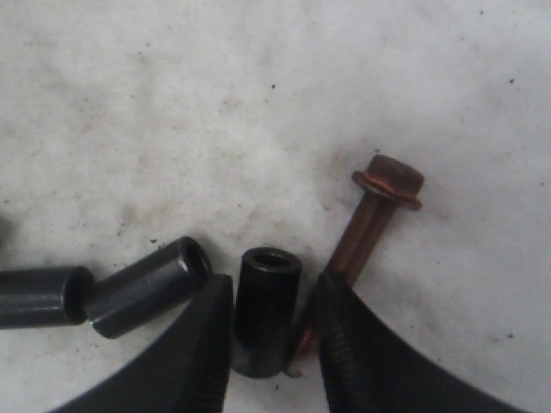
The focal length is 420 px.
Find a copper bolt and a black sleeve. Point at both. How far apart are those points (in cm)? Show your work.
Copper bolt: pixel (375, 215), depth ≈ 11.7 cm
Black sleeve: pixel (266, 306), depth ≈ 11.4 cm
Gap in the image plane ≈ 3.9 cm
Depth gap = 11.7 − 11.4 = 0.3 cm
Total distance = √(gap in the image plane² + depth gap²) = √(3.9² + 0.3²) = 3.9 cm
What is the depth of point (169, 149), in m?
0.129
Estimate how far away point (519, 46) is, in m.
0.118
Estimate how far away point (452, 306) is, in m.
0.132
